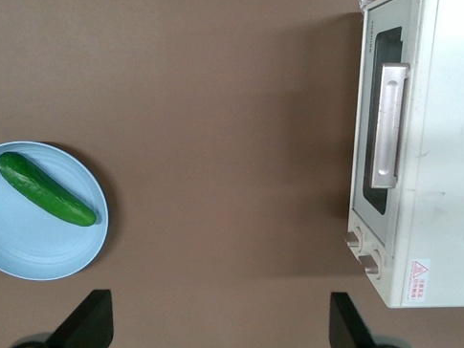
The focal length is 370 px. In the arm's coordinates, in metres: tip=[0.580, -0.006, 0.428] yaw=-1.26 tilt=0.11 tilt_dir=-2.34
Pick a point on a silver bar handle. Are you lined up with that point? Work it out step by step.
Silver bar handle: at (394, 75)
Where the gripper would land: (231, 139)
Gap right in the picture ≈ 0.169 m
Gap up in the picture ≈ 0.092 m
Picture right, in the arm's axes = (cos(yaw), sin(yaw)) = (cos(-1.26), sin(-1.26)) = (0.306, -0.952)
Picture up, in the arm's axes = (-sin(yaw), cos(yaw)) = (0.952, 0.306)
Move = gap right × picture right + gap up × picture up = 0.169 × (0.306, -0.952) + 0.092 × (0.952, 0.306) = (0.139, -0.133) m
New position = tip + move = (0.580, -0.006) + (0.139, -0.133) = (0.719, -0.139) m
Distance to move = √(0.139² + (-0.133)²) = 0.192 m
Lined up (within 0.02 m)? 0.192 ≥ 0.02, so no
